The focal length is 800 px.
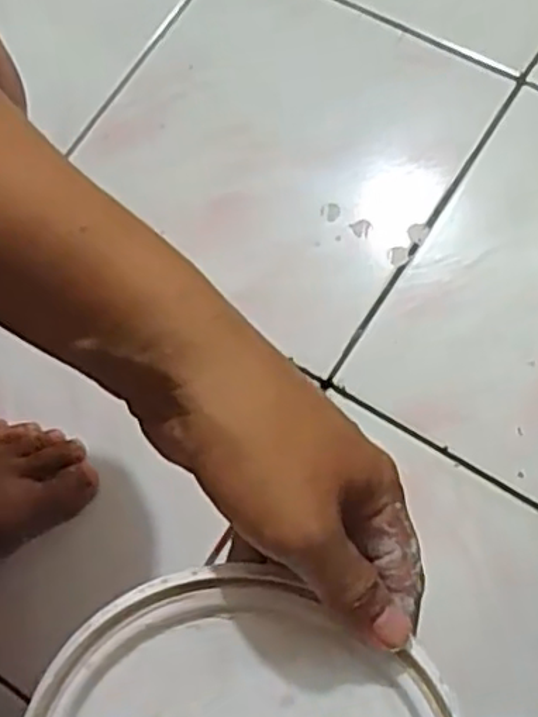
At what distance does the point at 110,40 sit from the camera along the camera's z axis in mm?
874

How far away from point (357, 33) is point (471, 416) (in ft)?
1.184

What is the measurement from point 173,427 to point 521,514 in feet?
1.161

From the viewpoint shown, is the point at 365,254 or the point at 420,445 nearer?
the point at 420,445

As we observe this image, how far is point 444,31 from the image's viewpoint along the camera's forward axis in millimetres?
697

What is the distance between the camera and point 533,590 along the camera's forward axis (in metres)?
0.530

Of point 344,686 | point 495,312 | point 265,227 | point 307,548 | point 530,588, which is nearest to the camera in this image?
point 307,548

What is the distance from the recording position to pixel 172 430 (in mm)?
274

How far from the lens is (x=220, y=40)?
73.1cm

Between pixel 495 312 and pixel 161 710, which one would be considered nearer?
pixel 161 710

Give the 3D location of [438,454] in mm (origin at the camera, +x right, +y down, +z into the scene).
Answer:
(123, 69, 564)

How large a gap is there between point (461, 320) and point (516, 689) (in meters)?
0.262

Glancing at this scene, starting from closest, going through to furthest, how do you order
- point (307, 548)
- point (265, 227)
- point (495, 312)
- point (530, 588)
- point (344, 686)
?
point (307, 548)
point (344, 686)
point (530, 588)
point (495, 312)
point (265, 227)

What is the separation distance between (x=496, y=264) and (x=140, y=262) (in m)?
0.403

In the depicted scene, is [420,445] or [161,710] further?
[420,445]

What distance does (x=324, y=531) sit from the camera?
0.858 feet

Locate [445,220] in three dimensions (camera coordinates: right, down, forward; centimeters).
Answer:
(14.0, -10.9, 62.2)

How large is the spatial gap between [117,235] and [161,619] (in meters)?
0.151

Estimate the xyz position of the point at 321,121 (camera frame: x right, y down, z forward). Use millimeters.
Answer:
(46, -200, 683)

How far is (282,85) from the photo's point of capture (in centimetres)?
70.3

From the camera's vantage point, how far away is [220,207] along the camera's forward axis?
67.1 centimetres

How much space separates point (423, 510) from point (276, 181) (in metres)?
0.297

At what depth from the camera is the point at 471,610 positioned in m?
0.536
